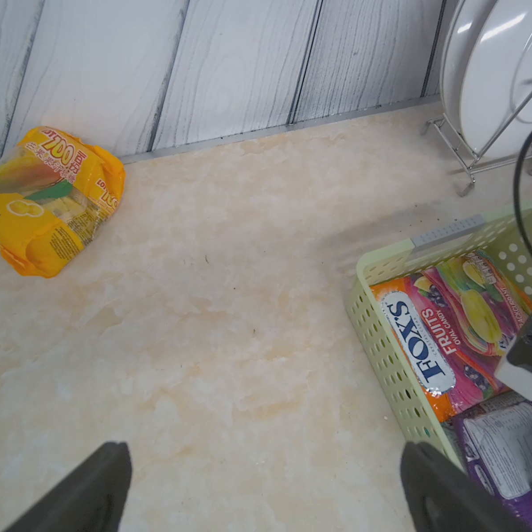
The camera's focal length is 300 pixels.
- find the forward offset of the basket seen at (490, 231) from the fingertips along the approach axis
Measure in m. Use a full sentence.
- Counting only the direction the gripper points, the basket seen at (490, 231) is ahead of the jaw tips by 0.238 metres.
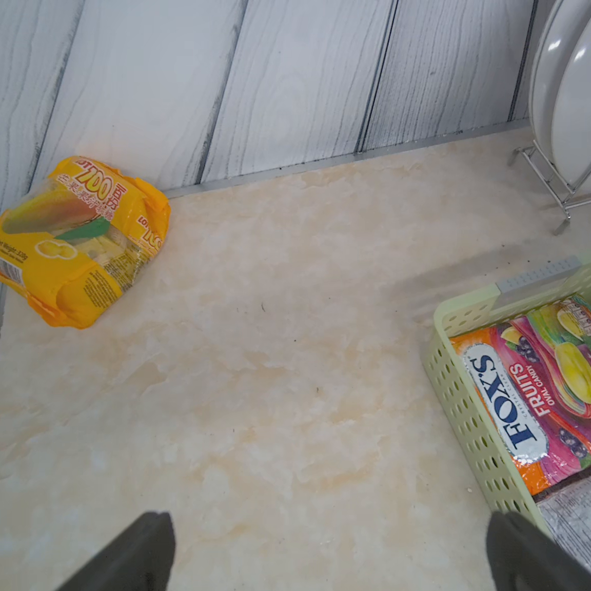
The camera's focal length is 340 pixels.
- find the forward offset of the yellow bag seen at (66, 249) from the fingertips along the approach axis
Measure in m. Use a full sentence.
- Counting only the direction the gripper points, the yellow bag seen at (66, 249) is ahead of the jaw tips by 0.276 metres.
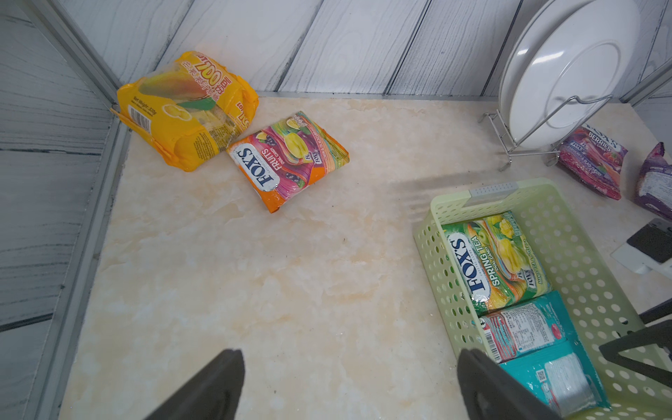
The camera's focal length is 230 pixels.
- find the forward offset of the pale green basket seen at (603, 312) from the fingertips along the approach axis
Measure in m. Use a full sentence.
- Counting only the direction the gripper points, the pale green basket seen at (603, 312) is ahead of the jaw tips by 0.151 metres.
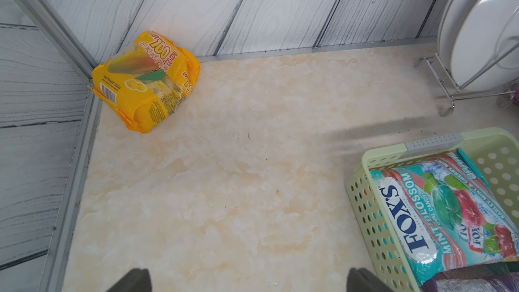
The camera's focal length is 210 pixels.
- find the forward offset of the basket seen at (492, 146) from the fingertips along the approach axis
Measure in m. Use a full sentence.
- Counting only the direction the gripper points, the basket seen at (492, 146) is ahead of the jaw tips by 0.213 metres.
